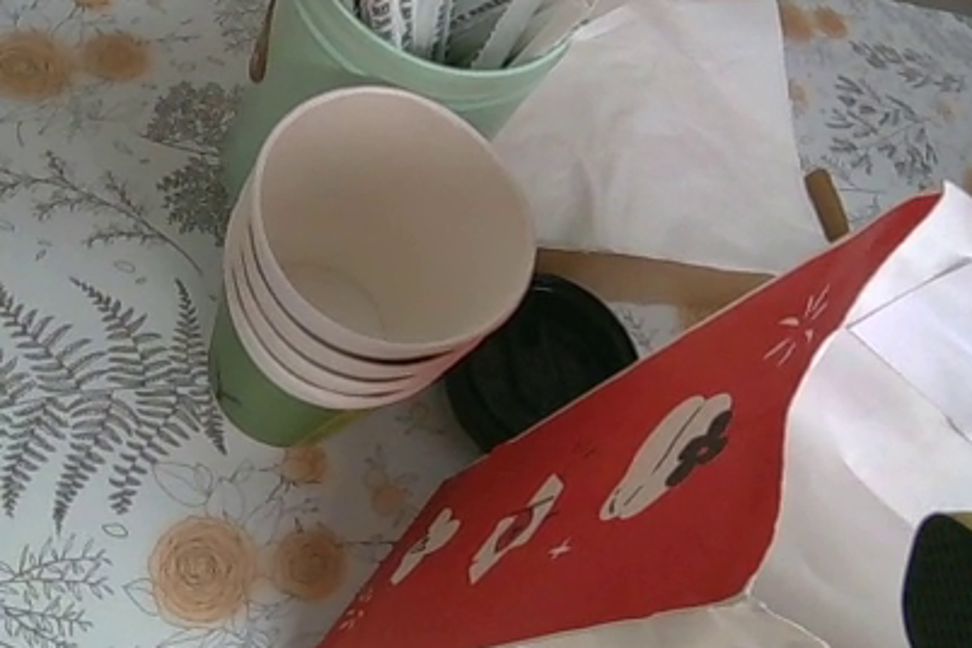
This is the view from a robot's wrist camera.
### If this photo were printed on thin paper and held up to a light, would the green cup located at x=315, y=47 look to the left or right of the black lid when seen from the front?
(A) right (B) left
(B)

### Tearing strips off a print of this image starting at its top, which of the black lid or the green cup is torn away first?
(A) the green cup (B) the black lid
(A)

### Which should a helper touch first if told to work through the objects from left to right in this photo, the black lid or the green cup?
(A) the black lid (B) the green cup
(B)

